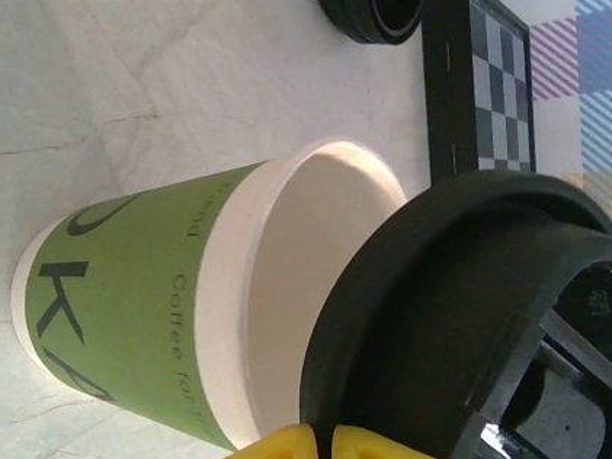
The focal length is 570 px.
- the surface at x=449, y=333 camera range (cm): 9
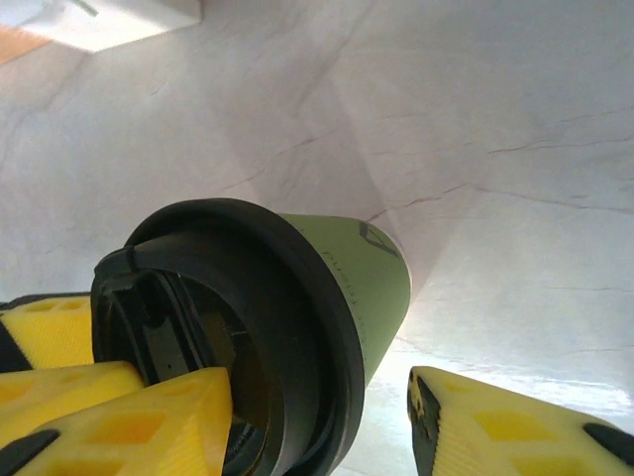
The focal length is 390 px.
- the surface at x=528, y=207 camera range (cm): 16
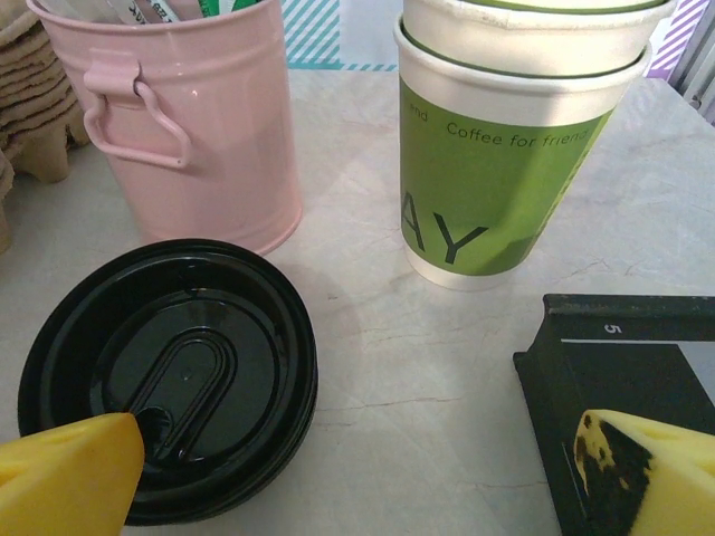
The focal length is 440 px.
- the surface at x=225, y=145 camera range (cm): 18
